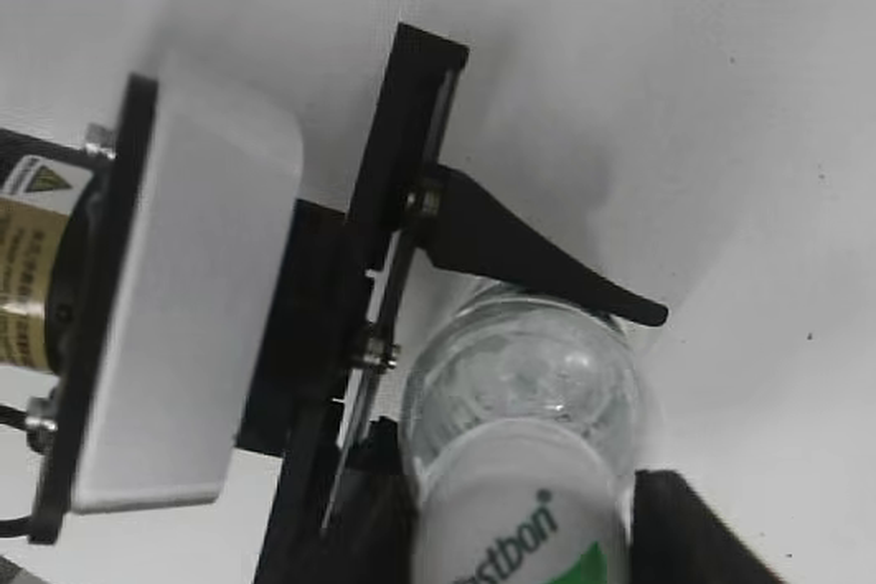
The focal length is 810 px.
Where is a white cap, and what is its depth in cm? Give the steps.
Pixel: (518, 568)
Edge pixels: (416, 546), (626, 546)
Span in pixels = 626 - 416 = 210 px
Real span ~ 2.9 cm
Depth = focal length * real span / span in pixels = 810 * 2.9 / 210 = 11.2 cm
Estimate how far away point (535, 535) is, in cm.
10.8
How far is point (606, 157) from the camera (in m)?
0.275
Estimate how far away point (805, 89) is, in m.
0.267
